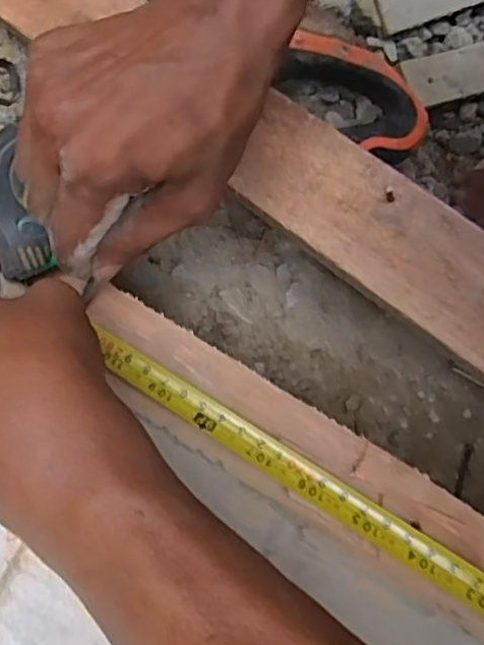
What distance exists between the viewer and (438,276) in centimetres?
31.5

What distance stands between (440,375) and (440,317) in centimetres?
13.4

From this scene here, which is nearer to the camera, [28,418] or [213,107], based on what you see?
[28,418]

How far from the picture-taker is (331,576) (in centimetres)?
25.6

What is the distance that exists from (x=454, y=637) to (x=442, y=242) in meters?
0.18

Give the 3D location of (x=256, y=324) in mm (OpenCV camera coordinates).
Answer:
(8, 0, 380)

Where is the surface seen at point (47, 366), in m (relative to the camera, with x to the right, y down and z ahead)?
(-0.059, 0.013, 0.179)

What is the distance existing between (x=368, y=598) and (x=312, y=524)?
36 mm

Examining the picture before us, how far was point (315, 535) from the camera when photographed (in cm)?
25.6

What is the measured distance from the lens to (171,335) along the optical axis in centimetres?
28.0

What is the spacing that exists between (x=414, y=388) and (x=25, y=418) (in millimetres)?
314

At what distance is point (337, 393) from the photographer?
0.39 m

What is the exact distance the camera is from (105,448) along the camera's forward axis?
168 mm

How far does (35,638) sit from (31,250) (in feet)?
0.51

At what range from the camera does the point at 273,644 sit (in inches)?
5.50

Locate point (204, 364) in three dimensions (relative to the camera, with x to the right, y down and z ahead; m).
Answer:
(-0.018, 0.019, 0.278)

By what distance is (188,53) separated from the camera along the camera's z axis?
0.20 metres

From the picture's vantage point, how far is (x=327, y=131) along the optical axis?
326 mm

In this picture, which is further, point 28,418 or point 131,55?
point 131,55

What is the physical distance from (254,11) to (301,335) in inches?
8.67
